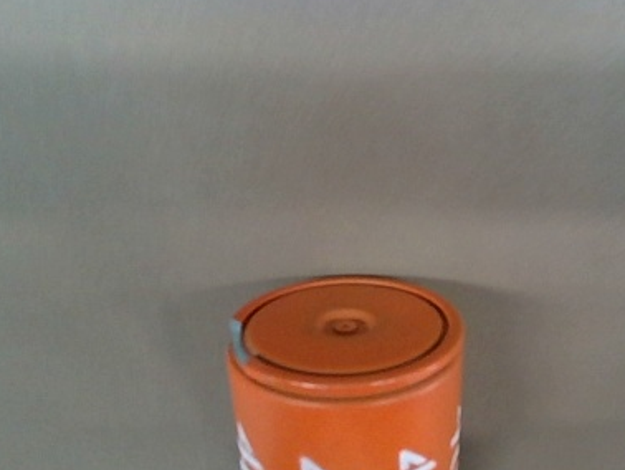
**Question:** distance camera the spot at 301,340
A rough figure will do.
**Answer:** Approximately 12cm

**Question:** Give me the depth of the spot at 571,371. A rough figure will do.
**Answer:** Approximately 14cm

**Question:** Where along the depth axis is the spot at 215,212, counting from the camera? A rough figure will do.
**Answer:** Approximately 14cm

